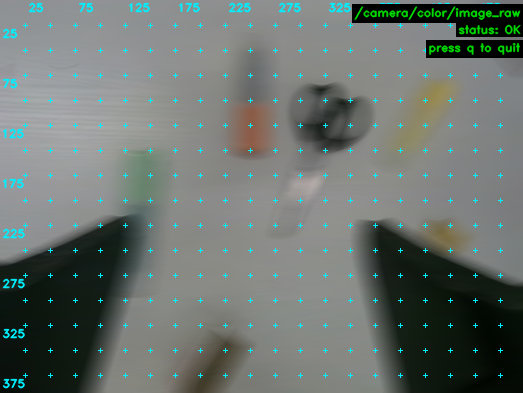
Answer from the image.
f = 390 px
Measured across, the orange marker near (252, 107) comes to 2.4 cm.
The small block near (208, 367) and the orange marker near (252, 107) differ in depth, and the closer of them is the small block.
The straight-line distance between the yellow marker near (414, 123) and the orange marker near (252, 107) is 17.8 cm.
